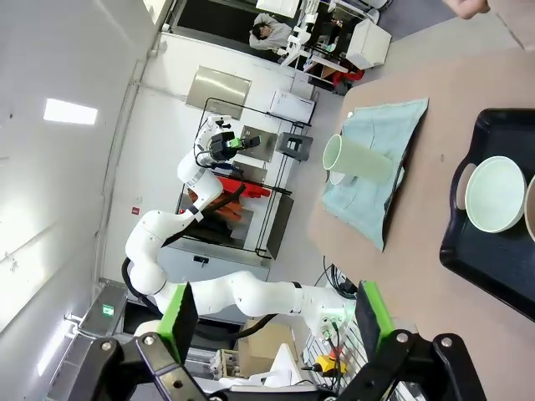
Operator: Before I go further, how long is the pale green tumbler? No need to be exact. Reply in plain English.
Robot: Maybe 17 cm.
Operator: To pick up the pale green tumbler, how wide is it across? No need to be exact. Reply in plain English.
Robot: Around 7 cm, I'd say.
